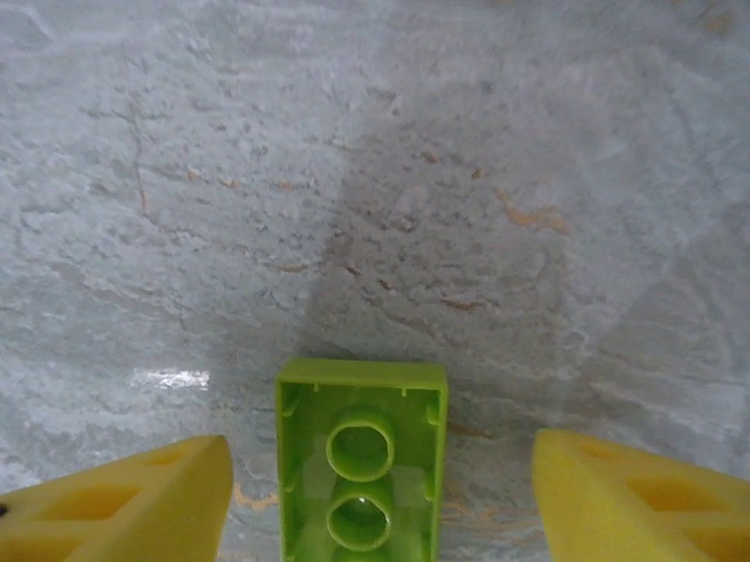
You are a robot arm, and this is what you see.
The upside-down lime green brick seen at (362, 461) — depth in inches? 3.6 inches.
